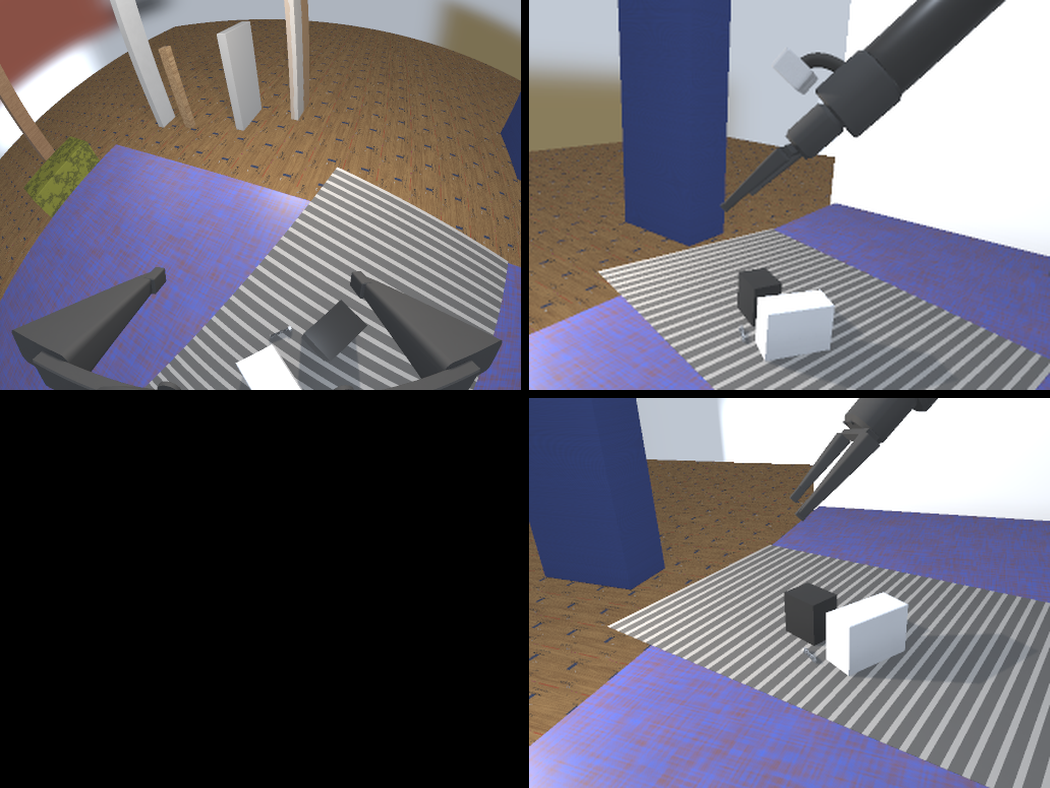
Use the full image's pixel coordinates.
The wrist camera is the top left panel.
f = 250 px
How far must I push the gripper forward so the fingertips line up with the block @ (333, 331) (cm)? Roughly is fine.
7 centimetres
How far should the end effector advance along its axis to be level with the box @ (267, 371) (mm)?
44 millimetres
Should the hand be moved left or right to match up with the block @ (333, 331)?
right
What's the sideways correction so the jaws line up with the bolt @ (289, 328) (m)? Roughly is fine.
right: 0.03 metres
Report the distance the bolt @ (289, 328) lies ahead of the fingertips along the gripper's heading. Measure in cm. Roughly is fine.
11 centimetres
